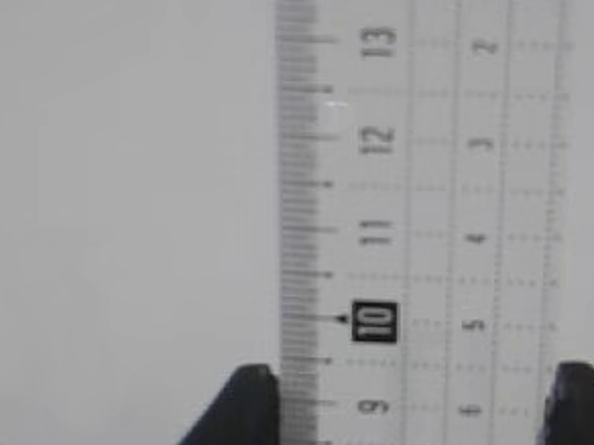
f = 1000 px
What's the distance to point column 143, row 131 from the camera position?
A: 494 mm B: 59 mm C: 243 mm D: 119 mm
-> A
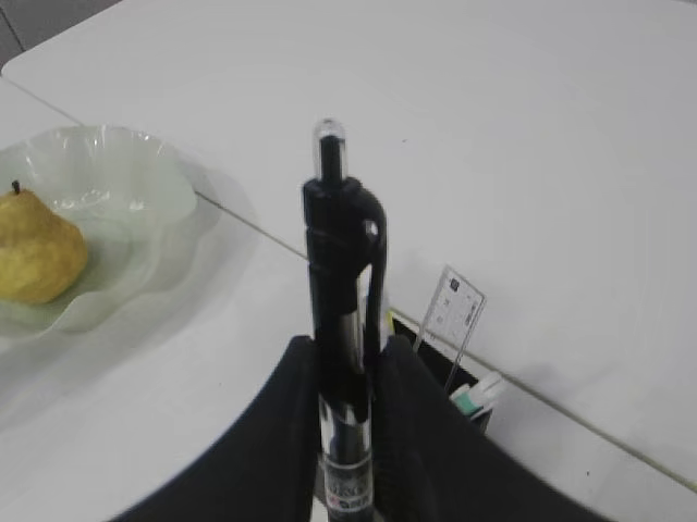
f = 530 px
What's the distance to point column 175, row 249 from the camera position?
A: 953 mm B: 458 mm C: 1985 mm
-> B
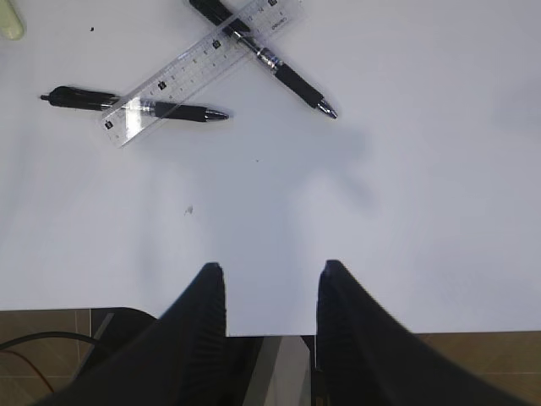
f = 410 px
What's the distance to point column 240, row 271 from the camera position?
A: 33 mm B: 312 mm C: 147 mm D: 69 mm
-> B
